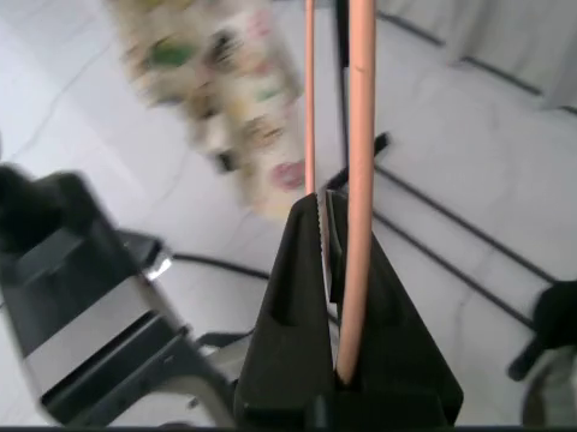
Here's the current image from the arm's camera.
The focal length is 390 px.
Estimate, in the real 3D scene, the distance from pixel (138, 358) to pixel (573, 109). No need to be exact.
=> 1.5 metres
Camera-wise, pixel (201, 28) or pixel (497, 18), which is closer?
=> pixel (201, 28)
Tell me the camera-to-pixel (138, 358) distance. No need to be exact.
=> 0.4 metres
